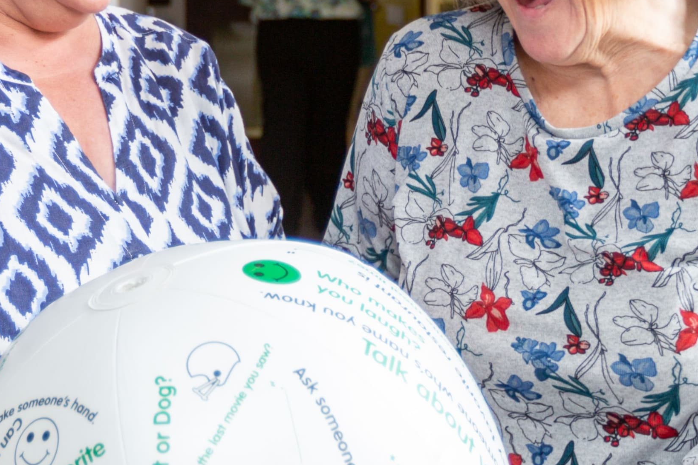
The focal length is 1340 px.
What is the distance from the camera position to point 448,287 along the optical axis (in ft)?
4.59

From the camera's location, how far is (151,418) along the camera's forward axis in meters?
0.81

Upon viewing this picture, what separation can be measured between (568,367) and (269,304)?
54cm

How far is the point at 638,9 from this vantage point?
4.50ft

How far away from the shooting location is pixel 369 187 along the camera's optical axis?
1531 millimetres

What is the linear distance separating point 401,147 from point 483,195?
0.12 meters

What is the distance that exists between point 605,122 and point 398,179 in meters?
0.24

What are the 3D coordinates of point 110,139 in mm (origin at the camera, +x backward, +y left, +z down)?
(-1295, 232, -90)

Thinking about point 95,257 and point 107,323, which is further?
point 95,257

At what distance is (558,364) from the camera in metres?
1.35

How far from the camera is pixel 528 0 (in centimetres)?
137

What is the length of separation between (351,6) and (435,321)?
17.3 ft

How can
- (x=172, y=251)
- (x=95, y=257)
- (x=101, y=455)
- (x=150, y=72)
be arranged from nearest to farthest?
(x=101, y=455) < (x=172, y=251) < (x=95, y=257) < (x=150, y=72)

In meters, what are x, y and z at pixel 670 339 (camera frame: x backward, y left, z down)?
(-1.30, -0.29, 0.10)

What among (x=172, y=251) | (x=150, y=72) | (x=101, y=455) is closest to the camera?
(x=101, y=455)

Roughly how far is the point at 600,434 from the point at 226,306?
61 centimetres

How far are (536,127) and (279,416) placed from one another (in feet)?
2.15

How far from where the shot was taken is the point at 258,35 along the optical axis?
662 cm

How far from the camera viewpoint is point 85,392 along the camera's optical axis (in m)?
0.83

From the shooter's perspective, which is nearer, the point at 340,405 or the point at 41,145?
the point at 340,405

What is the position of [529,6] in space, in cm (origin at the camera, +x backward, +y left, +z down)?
(-137, -18, -23)

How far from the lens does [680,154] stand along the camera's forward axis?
1.32 meters
